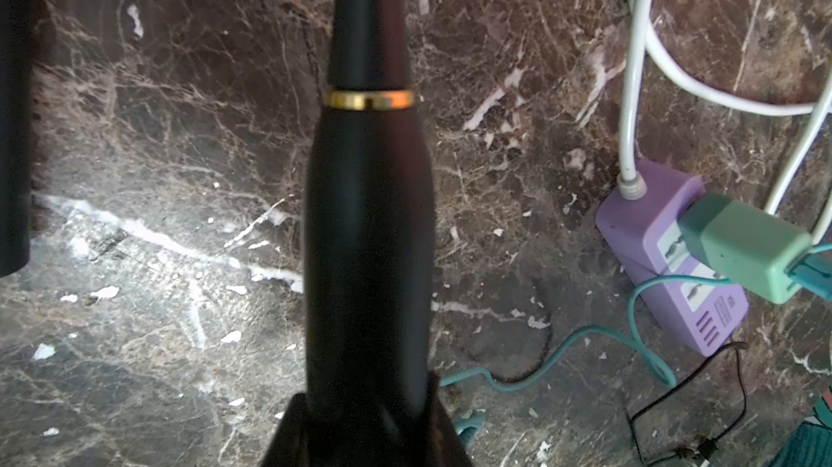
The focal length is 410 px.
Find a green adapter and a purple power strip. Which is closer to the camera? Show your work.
Green adapter: pixel (744, 242), depth ~ 20.3 cm
Purple power strip: pixel (699, 313), depth ~ 27.5 cm
Compare the depths: 20.3 < 27.5
Closer: green adapter
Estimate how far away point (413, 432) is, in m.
0.073
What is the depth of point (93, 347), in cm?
16.2
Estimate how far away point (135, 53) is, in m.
0.138
